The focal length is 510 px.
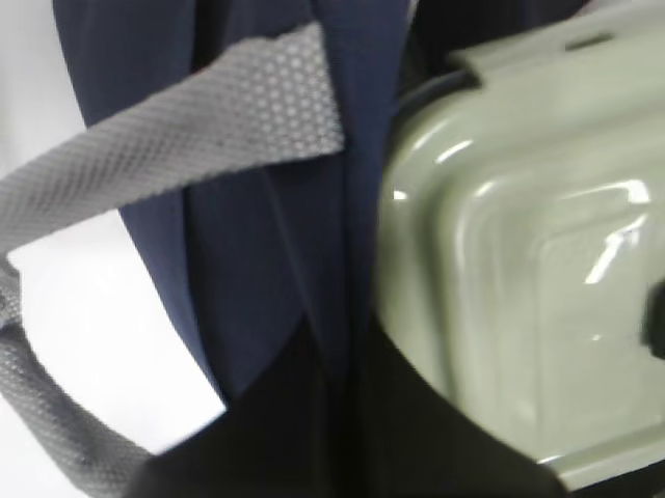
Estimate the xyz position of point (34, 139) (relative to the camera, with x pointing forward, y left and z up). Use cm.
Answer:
(26.3, 15.1, 4.7)

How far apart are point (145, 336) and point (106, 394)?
1.56 inches

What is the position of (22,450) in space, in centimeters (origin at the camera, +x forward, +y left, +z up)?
(28.7, 17.3, -12.2)

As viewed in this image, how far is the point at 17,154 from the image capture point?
0.857 ft

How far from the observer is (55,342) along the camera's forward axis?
283 mm

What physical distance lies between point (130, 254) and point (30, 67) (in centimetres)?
10.6

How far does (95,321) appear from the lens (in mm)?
288

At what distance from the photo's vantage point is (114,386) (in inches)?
11.71

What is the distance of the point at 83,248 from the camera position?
0.279m

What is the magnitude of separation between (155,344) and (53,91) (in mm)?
148

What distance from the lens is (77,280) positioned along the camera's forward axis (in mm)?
281

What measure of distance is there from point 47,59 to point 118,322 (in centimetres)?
14.3

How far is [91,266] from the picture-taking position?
0.925 feet

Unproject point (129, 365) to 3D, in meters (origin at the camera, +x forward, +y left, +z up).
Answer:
(0.298, 0.118, -0.078)

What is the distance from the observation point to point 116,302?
29.0cm

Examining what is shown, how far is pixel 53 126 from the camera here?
10.40 inches

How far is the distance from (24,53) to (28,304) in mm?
129

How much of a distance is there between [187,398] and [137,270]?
86 mm
